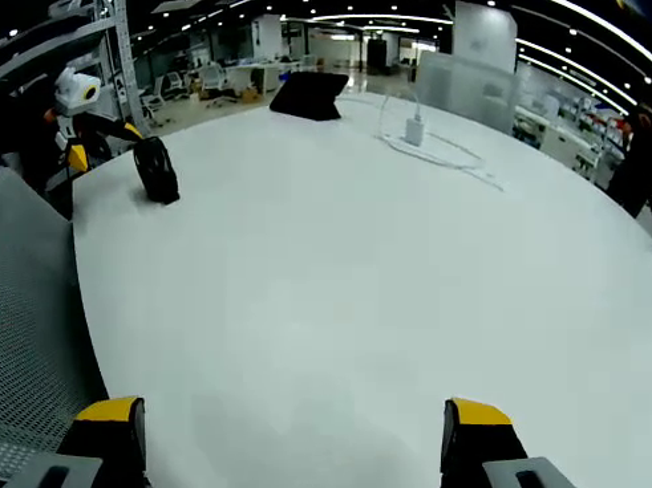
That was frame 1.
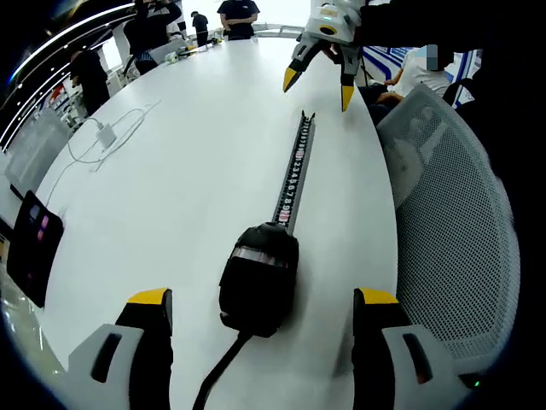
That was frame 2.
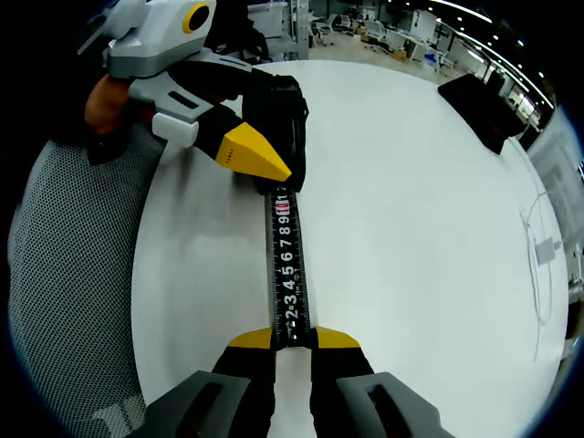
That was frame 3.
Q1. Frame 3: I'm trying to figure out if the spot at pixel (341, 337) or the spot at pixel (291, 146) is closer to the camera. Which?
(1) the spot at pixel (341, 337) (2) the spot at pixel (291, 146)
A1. 1

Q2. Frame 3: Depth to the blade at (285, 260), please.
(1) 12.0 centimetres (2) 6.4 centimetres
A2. 1

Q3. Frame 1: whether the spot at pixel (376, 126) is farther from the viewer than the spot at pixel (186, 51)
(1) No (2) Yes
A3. 1

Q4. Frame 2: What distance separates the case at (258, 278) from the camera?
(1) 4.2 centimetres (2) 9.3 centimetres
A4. 2

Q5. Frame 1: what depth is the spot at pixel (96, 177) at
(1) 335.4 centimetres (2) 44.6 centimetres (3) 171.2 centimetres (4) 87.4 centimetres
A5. 2

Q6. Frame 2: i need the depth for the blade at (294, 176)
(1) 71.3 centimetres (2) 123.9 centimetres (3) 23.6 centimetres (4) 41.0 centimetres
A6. 3

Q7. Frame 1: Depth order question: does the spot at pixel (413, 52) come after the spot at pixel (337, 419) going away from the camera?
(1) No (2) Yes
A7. 2

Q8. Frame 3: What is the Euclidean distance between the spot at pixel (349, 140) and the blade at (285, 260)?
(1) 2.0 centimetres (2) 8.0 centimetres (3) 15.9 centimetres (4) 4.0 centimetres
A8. 3

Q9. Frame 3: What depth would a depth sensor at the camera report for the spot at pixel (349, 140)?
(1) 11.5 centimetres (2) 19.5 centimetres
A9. 2

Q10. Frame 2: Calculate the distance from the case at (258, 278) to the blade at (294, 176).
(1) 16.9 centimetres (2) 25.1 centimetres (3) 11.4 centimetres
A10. 1

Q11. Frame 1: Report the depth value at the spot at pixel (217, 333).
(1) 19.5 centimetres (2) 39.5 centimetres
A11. 1

